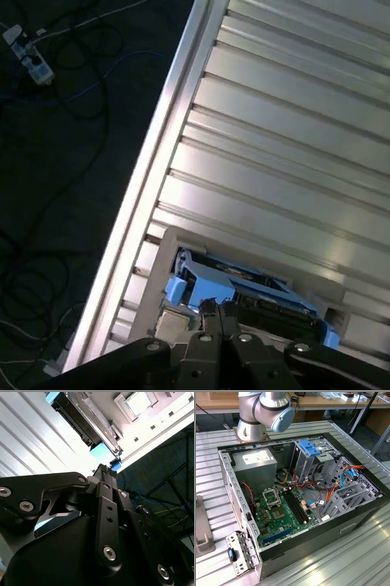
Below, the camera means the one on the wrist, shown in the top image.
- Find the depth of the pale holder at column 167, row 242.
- 35.6 cm
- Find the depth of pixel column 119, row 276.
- 36.0 cm
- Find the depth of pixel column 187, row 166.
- 36.7 cm
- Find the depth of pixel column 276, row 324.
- 21.2 cm
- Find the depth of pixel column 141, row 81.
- 117.3 cm
